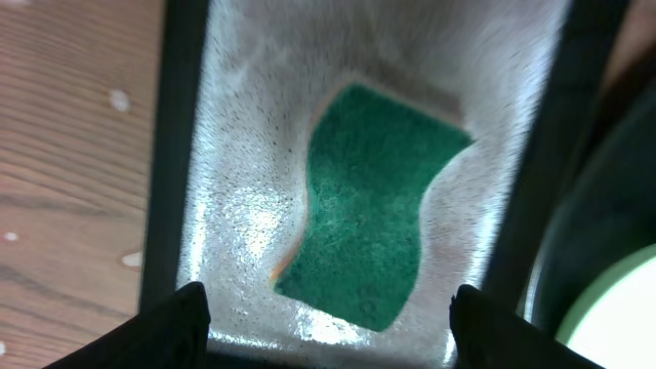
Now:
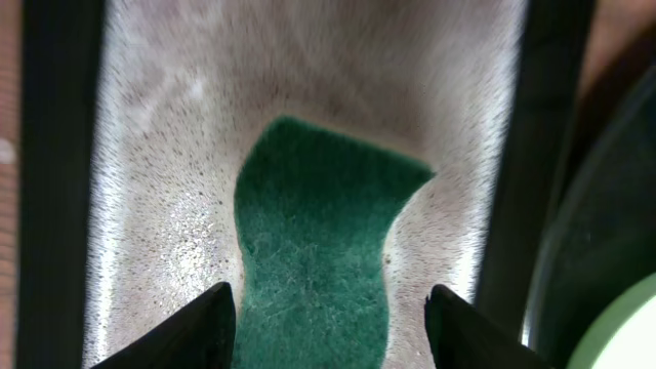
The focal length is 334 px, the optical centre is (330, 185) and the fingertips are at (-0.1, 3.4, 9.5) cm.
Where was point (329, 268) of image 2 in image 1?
[380, 211]
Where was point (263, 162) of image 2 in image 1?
[336, 120]
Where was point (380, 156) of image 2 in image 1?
[431, 123]
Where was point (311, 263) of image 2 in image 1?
[365, 205]
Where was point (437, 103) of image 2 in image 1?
[480, 81]
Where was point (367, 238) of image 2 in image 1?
[411, 190]
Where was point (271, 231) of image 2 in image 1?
[335, 176]
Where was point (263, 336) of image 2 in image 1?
[320, 260]
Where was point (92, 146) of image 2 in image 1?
[195, 101]
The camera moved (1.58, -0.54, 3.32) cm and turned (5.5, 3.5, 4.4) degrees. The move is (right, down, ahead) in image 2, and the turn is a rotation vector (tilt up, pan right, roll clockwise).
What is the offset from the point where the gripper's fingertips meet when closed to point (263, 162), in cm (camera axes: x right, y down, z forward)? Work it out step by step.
Same point in image 1: (336, 120)
Lens distortion: small
With the camera's turn undone = (336, 120) rotated by (-5.5, -3.5, -4.4) degrees = (312, 153)
Shift in x = 312 - 263 = 49 px
Pixels from centre = 312 - 330 = -18 px
Depth = (focal length × move right - pixels from centre × move ahead) / shift = (334 × 1.58 - (-18) × 3.32) / 49 = (527.72 - (-59.76)) / 49 = 587.48 / 49 = 12.0 cm
Right of the camera = (x - centre x) × depth / focal length = (263 - 330) × 12.0 / 334 = -2.4 cm
Down from the camera = (y - centre y) × depth / focal length = (162 - 185) × 12.0 / 334 = -0.8 cm
Offset = (right, down, depth) - fingertips = (-2.4, -0.8, 12.0) - (-0.1, 3.4, 9.5) = (-2.3, -4.2, 2.5) cm
Between the fingers? no
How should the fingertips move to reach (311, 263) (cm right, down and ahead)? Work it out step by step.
Same point in image 1: (365, 205)
Lens distortion: small
With the camera's turn undone = (365, 205) rotated by (-5.5, -3.5, -4.4) degrees = (347, 235)
Shift in x = 347 - 311 = 36 px
Pixels from centre = 347 - 330 = 17 px
Depth = (focal length × move right - pixels from centre × move ahead) / shift = (334 × 1.58 - 17 × 3.32) / 36 = (527.72 - 56.44) / 36 = 471.28 / 36 = 13.1 cm
Right of the camera = (x - centre x) × depth / focal length = (311 - 330) × 13.1 / 334 = -0.7 cm
Down from the camera = (y - centre y) × depth / focal length = (263 - 185) × 13.1 / 334 = 3.1 cm
Offset = (right, down, depth) - fingertips = (-0.7, 3.1, 13.1) - (-0.1, 3.4, 9.5) = (-0.6, -0.3, 3.6) cm
Between the fingers? no
